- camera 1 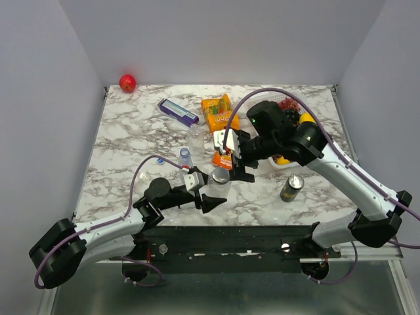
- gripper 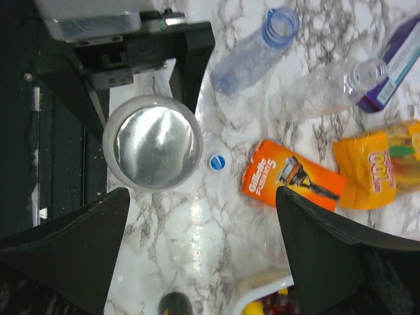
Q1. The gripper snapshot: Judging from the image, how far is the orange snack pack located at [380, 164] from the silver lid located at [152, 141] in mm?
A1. 417 mm

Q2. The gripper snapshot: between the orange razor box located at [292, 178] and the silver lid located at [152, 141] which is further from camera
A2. the orange razor box

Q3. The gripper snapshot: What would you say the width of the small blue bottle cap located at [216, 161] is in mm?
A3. 27 mm

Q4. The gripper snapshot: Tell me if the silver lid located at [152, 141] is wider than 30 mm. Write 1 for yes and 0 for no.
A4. 1

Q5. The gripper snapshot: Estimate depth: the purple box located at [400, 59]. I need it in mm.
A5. 463 mm

